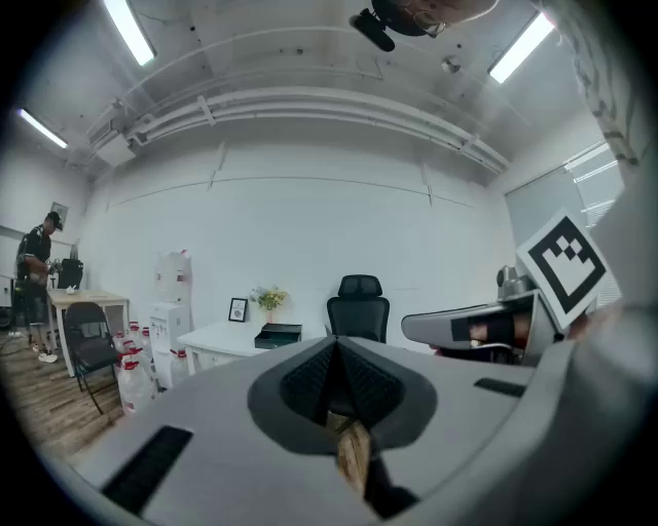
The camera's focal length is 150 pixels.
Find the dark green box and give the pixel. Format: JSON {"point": [278, 335]}
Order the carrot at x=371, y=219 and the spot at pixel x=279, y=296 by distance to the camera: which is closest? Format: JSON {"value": null}
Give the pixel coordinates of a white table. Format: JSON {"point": [220, 339]}
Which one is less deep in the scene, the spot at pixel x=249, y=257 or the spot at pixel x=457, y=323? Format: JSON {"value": "spot at pixel x=457, y=323"}
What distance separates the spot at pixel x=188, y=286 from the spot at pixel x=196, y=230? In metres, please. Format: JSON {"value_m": 0.566}
